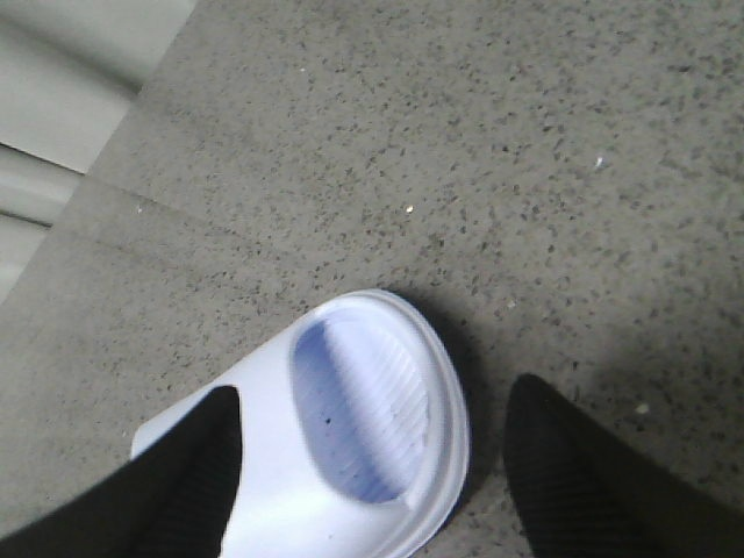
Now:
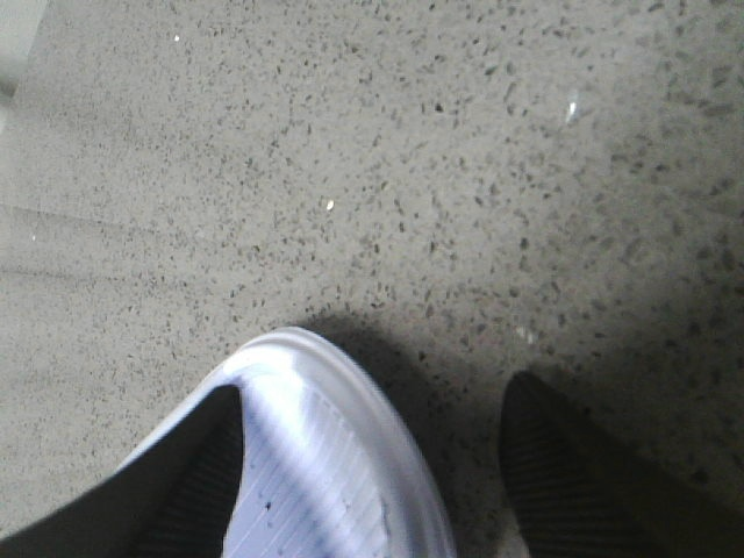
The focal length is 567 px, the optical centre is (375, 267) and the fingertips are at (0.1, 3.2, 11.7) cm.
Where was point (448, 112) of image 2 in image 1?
[511, 152]
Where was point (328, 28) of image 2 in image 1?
[430, 81]
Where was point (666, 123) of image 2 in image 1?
[658, 179]
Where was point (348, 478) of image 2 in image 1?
[399, 394]
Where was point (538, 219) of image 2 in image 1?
[563, 232]
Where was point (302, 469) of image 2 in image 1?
[364, 390]
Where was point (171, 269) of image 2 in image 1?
[267, 245]
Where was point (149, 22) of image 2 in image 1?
[280, 53]
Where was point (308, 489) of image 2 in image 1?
[368, 403]
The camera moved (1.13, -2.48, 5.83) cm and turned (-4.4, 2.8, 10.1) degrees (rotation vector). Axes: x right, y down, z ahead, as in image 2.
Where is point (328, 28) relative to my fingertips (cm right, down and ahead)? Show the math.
In image 1: (430, 81)
Lens distortion: small
Without the rotation = (430, 81) rotated by (4.4, -2.8, -10.1) degrees = (365, 28)
Shift in x = 365 - 328 = 37 px
Pixels from centre = 365 - 375 = -10 px
Depth = (focal length × move right - pixels from centre × move ahead) / shift = (567 × 1.13 - (-10) × 5.83) / 37 = (640.71 - (-58.3)) / 37 = 699.01 / 37 = 18.9 cm
Right of the camera = (x - centre x) × depth / focal length = (328 - 375) × 18.9 / 567 = -1.6 cm
Down from the camera = (y - centre y) × depth / focal length = (28 - 267) × 18.9 / 567 = -8.0 cm
Offset = (right, down, depth) - fingertips = (-1.6, -8.0, 18.9) - (0.1, 3.2, 11.7) = (-1.7, -11.2, 7.2) cm
If I closed now, would that point be between the fingertips? no
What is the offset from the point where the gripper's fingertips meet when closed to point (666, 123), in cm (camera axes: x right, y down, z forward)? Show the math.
In image 1: (658, 179)
Lens distortion: small
Without the rotation = (658, 179) rotated by (4.4, -2.8, -10.1) degrees = (606, 90)
Shift in x = 606 - 666 = -60 px
Pixels from centre = 606 - 375 = 231 px
Depth = (focal length × move right - pixels from centre × move ahead) / shift = (567 × 1.13 - 231 × 5.83) / (-60) = (640.71 - 1346.73) / (-60) = -706.02 / (-60) = 11.8 cm
Right of the camera = (x - centre x) × depth / focal length = (666 - 375) × 11.8 / 567 = 6.1 cm
Down from the camera = (y - centre y) × depth / focal length = (123 - 267) × 11.8 / 567 = -3.0 cm
Offset = (right, down, depth) - fingertips = (6.1, -3.0, 11.8) - (0.1, 3.2, 11.7) = (6.0, -6.2, 0.1) cm
If I closed now, would that point be between the fingertips? no
